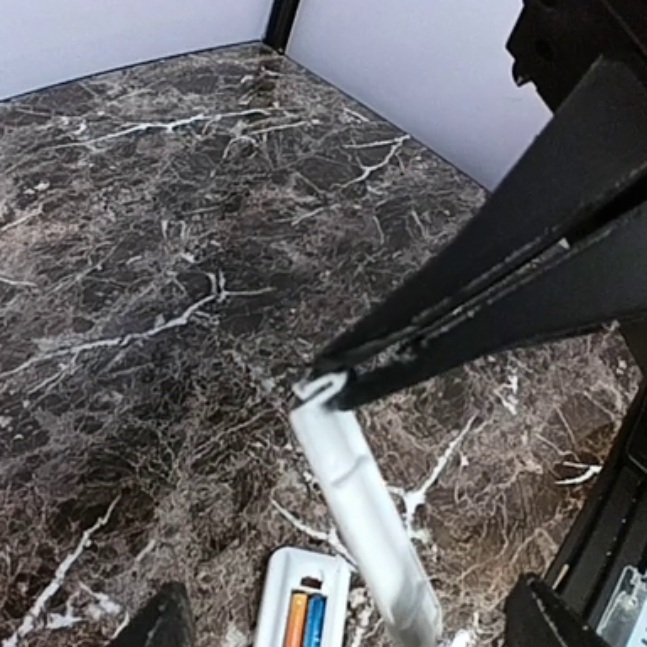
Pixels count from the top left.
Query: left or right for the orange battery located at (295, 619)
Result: left
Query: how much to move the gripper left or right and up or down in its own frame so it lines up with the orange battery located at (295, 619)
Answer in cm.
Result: left 2.8cm, down 19.1cm
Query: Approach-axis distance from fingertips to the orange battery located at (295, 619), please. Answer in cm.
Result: 13.0cm
